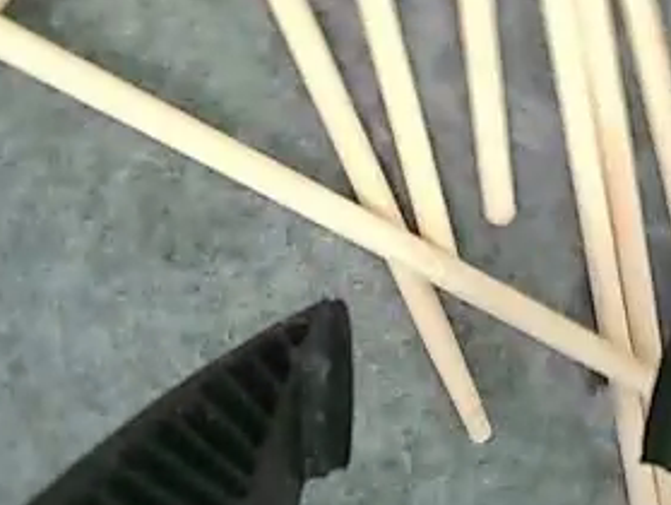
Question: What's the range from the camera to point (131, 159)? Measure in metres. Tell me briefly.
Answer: Roughly 0.190 meters.

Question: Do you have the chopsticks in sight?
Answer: Yep.

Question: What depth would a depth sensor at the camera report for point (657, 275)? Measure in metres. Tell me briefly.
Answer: Point (657, 275) sits about 0.211 meters away.

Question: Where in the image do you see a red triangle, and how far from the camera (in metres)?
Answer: I can't find the red triangle in this picture.

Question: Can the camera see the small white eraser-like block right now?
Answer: Nope.

